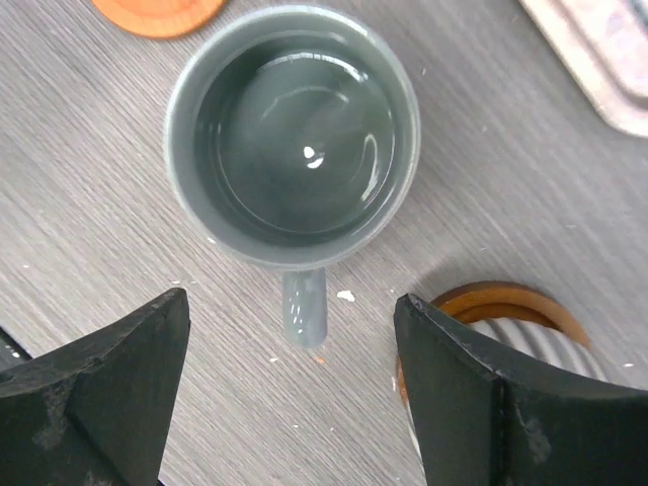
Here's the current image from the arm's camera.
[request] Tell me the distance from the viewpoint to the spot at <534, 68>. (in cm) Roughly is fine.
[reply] 23 cm
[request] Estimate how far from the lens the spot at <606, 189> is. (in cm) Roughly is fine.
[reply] 24 cm
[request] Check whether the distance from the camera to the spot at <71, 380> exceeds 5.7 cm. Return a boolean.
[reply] True
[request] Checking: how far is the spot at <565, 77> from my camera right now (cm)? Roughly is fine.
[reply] 23 cm
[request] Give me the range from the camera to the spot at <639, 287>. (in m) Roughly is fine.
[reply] 0.25 m
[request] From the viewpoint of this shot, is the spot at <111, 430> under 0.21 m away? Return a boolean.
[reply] True
